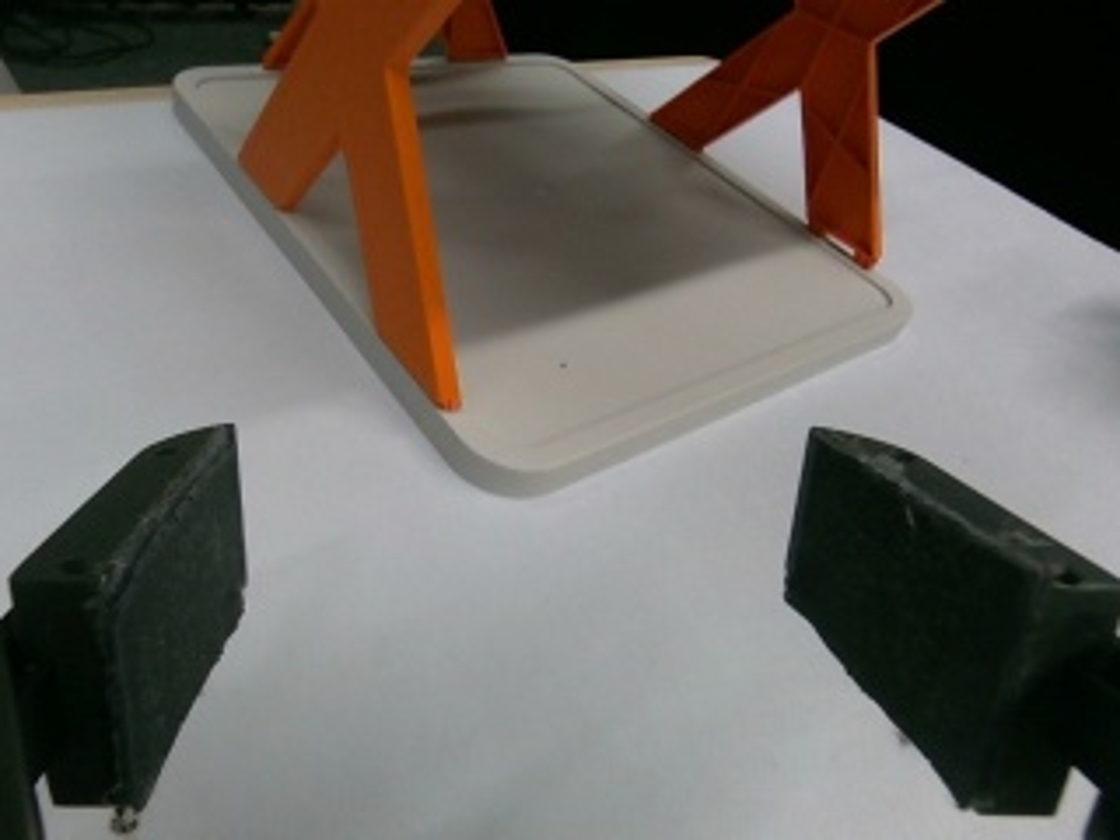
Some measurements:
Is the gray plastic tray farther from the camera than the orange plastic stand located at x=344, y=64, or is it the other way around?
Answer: The gray plastic tray.
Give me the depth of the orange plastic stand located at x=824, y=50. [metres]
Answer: Approx. 0.329 m.
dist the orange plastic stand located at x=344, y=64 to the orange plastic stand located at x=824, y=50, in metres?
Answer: Approx. 0.235 m.
